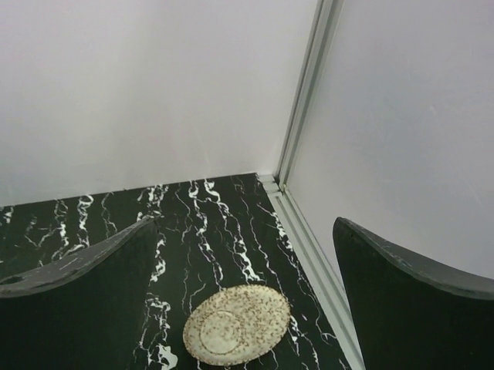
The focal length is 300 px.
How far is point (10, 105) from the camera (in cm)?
46.1
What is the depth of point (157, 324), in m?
0.46
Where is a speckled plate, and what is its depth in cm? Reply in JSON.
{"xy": [237, 325], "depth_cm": 47.0}
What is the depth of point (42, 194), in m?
0.59
